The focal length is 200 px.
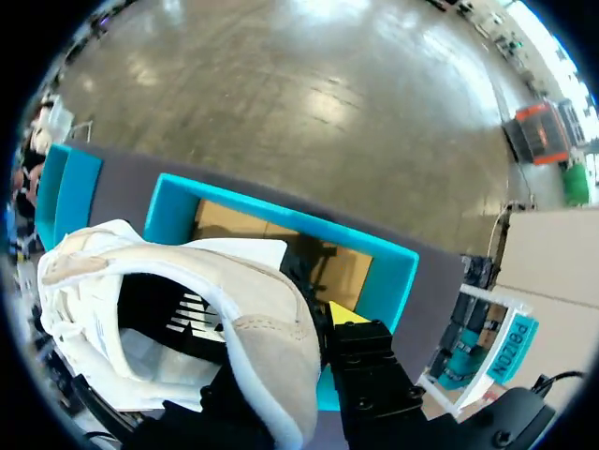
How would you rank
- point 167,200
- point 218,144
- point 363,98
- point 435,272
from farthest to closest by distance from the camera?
1. point 363,98
2. point 218,144
3. point 435,272
4. point 167,200

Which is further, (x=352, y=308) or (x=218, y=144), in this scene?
(x=218, y=144)

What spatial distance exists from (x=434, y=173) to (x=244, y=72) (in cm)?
169.9

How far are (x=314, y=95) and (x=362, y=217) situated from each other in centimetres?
93.7

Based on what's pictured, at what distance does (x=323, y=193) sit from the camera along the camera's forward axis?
3.881 feet

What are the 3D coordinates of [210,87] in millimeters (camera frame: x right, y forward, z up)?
(-783, 1055, 1088)

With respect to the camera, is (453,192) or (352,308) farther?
(453,192)

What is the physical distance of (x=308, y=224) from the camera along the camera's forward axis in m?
0.243

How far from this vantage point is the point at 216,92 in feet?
3.494

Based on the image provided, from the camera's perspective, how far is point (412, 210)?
1272 millimetres

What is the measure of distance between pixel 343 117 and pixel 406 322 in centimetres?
129.2

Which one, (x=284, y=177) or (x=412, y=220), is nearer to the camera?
(x=284, y=177)

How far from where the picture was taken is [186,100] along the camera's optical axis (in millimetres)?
1030

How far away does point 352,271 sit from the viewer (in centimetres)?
37.2

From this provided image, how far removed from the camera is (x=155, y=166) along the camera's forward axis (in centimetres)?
32.0

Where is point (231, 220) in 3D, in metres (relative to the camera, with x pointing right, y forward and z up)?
(-0.149, 0.339, 0.018)

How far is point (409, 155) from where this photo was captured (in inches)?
50.29

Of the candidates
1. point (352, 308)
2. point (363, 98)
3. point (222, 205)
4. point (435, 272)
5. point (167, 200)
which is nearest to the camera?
point (167, 200)

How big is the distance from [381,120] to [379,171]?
1.403ft

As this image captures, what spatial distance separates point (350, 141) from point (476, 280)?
1.355 metres

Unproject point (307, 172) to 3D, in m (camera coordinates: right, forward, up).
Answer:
(-0.033, 1.169, 0.351)

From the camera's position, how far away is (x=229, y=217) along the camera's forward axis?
339mm

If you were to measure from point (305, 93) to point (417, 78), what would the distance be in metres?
1.258
